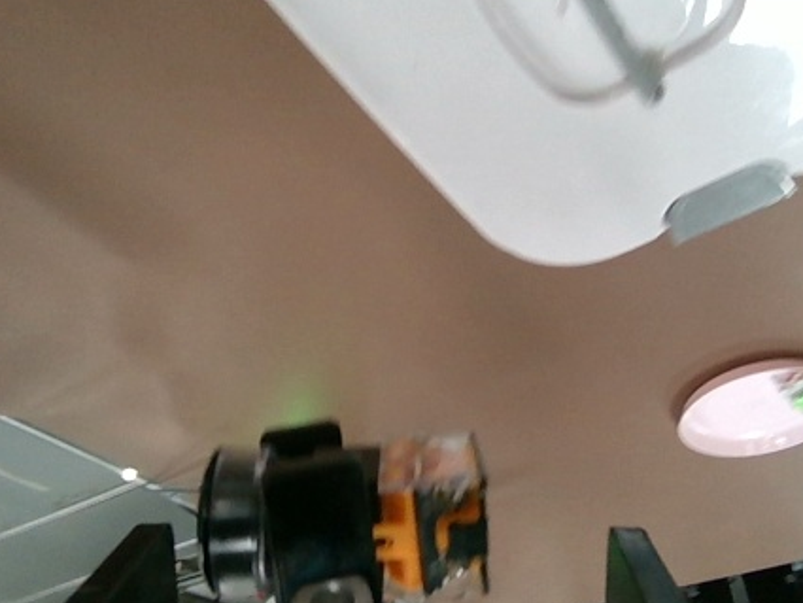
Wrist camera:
left/right shift for the switch at 435,515: right: 1 cm
